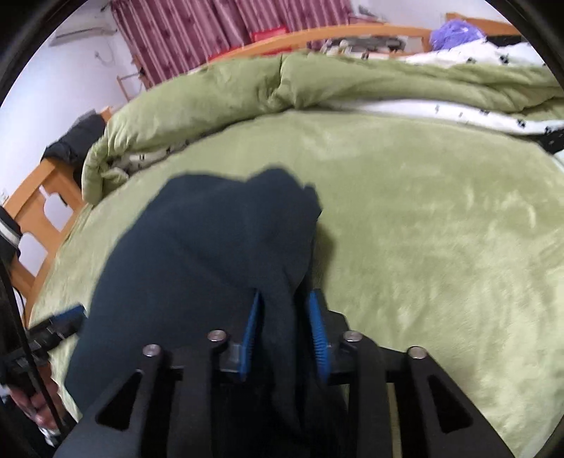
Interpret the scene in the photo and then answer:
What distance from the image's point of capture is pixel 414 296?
0.465 feet

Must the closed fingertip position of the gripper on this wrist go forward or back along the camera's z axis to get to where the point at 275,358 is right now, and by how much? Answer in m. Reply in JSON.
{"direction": "back", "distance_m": 0.020}

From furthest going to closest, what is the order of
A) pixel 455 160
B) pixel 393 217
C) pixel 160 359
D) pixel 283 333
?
pixel 455 160
pixel 393 217
pixel 283 333
pixel 160 359

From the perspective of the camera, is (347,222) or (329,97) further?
(329,97)

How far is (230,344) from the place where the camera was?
0.076 metres

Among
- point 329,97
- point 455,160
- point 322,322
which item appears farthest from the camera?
point 329,97

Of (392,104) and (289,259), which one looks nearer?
(289,259)

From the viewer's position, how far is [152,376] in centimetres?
5.3

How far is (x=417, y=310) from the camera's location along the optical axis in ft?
0.438

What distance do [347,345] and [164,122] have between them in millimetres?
700

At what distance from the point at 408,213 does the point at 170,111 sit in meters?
0.658

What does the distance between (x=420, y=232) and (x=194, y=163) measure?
477 millimetres

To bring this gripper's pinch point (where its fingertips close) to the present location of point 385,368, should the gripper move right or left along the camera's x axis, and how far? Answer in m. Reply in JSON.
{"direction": "right", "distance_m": 0.033}

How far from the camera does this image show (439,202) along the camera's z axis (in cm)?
18.9

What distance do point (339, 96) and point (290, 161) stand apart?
0.241 metres

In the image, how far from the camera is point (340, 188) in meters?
0.248

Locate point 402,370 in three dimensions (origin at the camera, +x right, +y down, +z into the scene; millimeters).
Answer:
(44, 50, 63)

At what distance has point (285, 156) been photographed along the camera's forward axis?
0.342 m

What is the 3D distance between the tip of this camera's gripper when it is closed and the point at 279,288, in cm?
1.1

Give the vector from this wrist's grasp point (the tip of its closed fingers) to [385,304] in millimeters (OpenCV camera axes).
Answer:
(73, 11, 17)

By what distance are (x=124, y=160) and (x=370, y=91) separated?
0.903 meters

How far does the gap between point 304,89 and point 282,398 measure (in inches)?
22.03

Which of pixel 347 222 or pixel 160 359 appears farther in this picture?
pixel 347 222

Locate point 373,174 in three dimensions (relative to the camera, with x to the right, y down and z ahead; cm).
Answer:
(10.8, -8.1, 24.7)

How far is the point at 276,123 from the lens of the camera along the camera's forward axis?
470mm

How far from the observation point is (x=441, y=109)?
0.297m

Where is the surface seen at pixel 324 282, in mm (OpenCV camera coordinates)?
(31, 35, 175)
